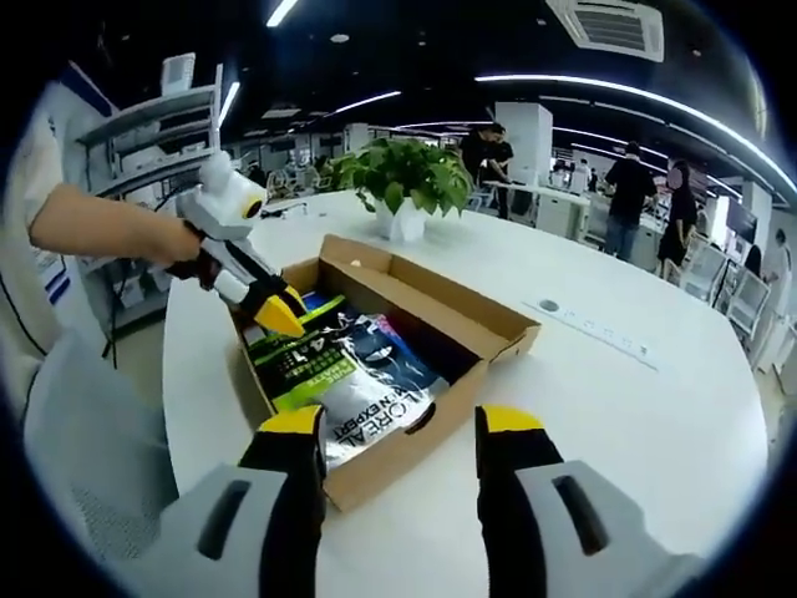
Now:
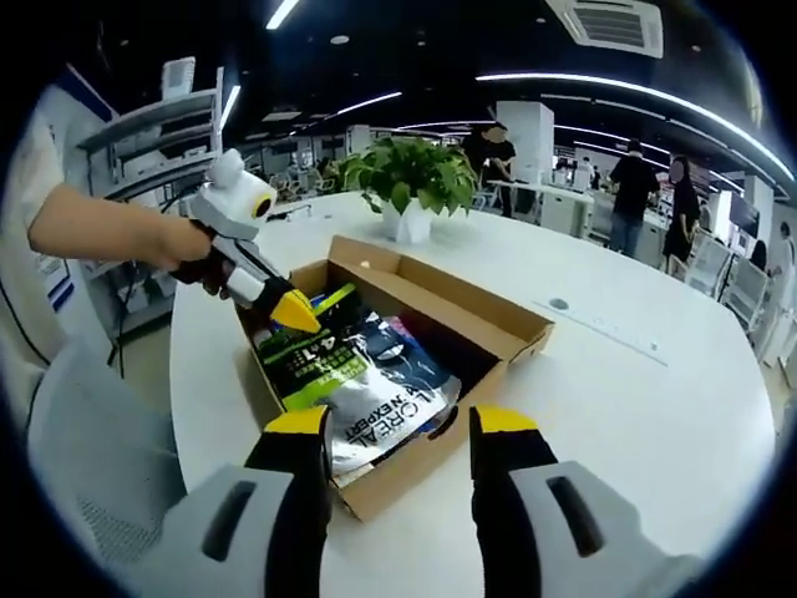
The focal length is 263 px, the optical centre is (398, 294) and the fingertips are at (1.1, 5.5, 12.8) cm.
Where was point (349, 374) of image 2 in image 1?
[338, 375]
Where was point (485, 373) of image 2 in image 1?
[464, 371]
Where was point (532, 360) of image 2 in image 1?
[518, 361]
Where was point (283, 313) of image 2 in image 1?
[267, 317]
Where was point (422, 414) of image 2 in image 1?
[410, 414]
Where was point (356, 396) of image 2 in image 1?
[345, 397]
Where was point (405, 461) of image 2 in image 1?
[383, 457]
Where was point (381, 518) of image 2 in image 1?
[362, 511]
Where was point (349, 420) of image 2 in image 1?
[338, 420]
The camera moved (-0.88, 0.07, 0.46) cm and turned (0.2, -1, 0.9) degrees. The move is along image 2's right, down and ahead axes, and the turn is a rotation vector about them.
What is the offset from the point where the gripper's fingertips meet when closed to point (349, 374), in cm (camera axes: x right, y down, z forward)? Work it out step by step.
In image 1: (338, 375)
Lens distortion: small
Without the rotation = (338, 375) rotated by (-0.2, 1, -0.9) degrees = (344, 377)
Shift in x = 344 - 349 = -5 px, too small to triangulate
Depth by eye ≈ 19.9 cm
Right of the camera ≈ -3.9 cm
Down from the camera ≈ 6.3 cm
From the fingertips = (right, down, depth) - fingertips = (-3.9, 6.3, 19.9) - (1.1, 5.5, 12.8) = (-5.0, 0.8, 7.1) cm
Between the fingers? no
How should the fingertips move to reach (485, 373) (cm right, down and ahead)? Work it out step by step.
In image 1: (464, 371)
Lens distortion: too large to triangulate
Depth by eye ≈ 20.7 cm
Right of the camera ≈ 7.3 cm
Down from the camera ≈ 6.6 cm
From the fingertips = (right, down, depth) - fingertips = (7.3, 6.6, 20.7) - (1.1, 5.5, 12.8) = (6.2, 1.1, 7.9) cm
Between the fingers? no
